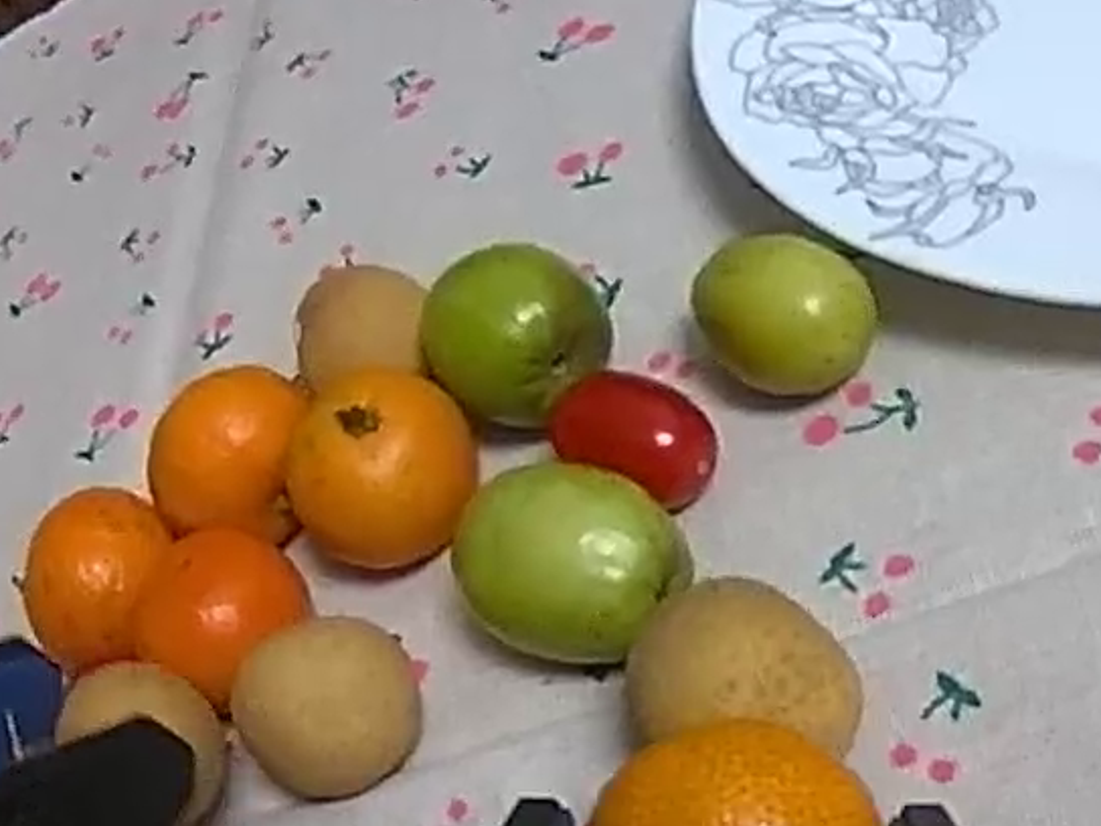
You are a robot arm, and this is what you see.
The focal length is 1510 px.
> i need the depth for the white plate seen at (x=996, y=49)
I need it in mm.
It's 258 millimetres away.
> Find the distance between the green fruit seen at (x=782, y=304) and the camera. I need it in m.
It's about 0.222 metres away.
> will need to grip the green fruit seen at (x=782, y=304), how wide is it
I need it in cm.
Around 2.9 centimetres across.
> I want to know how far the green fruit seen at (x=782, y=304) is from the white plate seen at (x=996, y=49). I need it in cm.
~7.4 centimetres
